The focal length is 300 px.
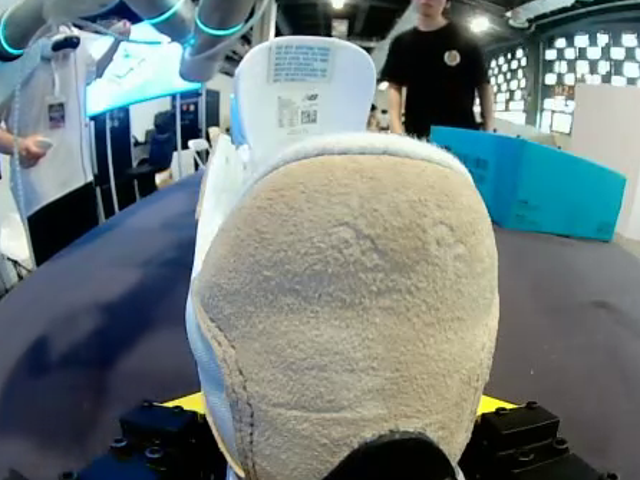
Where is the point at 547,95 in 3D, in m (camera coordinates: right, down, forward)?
(4.525, -3.215, 4.390)

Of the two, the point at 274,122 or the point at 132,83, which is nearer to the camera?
the point at 274,122

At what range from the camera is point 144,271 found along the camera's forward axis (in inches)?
10.15

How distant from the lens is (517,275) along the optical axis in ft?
0.831

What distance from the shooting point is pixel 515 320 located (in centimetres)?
18.7

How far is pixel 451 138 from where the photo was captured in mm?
560

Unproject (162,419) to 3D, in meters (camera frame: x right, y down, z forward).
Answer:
(-0.046, 0.049, 0.066)

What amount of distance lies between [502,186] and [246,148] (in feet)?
1.307

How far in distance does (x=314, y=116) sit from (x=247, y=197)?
109 mm

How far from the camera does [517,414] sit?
0.208 feet

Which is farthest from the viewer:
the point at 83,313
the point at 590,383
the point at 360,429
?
the point at 83,313

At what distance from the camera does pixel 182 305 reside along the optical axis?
204 millimetres

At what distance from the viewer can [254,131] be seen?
14.2 centimetres

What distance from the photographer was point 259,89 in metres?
0.136

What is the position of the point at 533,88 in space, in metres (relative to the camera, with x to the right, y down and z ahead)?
(4.298, -3.395, 4.576)

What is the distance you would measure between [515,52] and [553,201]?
23.104ft

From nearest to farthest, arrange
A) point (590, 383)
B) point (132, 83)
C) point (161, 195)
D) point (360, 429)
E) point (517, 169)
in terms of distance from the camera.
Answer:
1. point (360, 429)
2. point (590, 383)
3. point (517, 169)
4. point (161, 195)
5. point (132, 83)

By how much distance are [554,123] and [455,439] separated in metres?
6.867

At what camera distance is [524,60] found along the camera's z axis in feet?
14.850

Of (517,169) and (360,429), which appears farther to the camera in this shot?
(517,169)

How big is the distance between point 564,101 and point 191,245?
691.0cm

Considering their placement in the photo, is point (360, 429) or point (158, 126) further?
point (158, 126)

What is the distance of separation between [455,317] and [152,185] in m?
3.264
